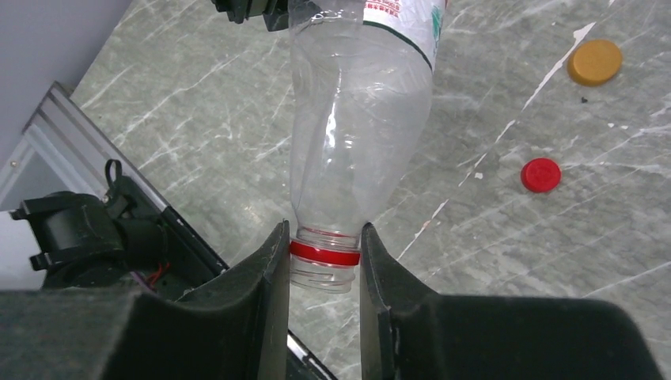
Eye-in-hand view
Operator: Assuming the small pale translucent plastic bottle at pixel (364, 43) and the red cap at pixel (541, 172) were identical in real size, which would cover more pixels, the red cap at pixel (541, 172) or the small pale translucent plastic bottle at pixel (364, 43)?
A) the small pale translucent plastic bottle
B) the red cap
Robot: A)
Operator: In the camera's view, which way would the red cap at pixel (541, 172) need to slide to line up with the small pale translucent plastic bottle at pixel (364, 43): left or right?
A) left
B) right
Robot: A)
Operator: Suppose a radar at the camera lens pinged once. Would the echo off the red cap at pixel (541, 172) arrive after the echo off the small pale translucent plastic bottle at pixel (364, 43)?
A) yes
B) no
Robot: A)
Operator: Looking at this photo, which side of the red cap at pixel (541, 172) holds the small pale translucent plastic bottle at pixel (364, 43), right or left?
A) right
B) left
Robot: B)
